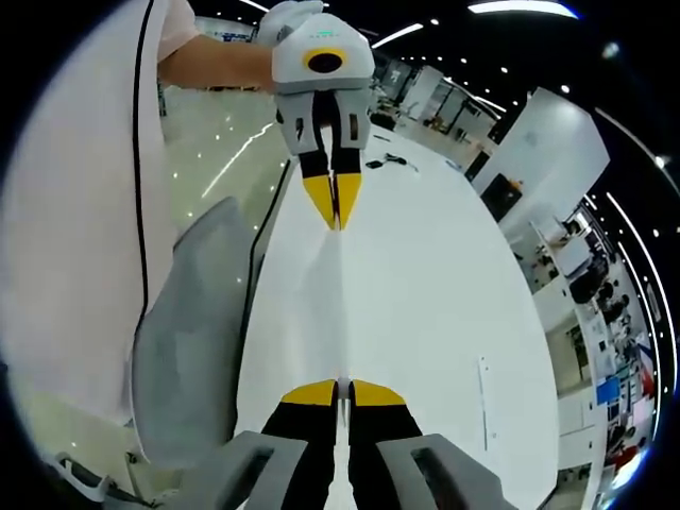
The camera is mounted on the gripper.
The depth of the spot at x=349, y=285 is 50.7 centimeters.
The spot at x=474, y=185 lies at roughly 277.3 centimeters from the camera.
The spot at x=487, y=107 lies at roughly 396.1 centimeters from the camera.
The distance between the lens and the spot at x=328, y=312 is 45.1 centimeters.
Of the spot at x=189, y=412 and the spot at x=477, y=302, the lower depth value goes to the spot at x=189, y=412.
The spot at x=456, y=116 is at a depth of 467.2 centimeters.
